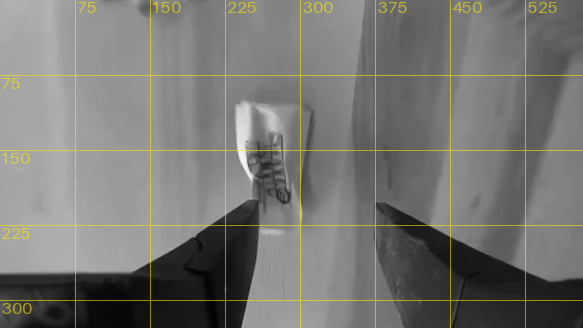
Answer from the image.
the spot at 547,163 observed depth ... 0.136 metres
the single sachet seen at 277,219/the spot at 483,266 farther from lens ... the single sachet seen at 277,219
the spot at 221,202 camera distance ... 0.148 metres
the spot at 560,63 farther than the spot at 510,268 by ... 0.064 metres
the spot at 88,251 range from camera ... 0.158 metres
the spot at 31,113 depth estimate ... 0.143 metres
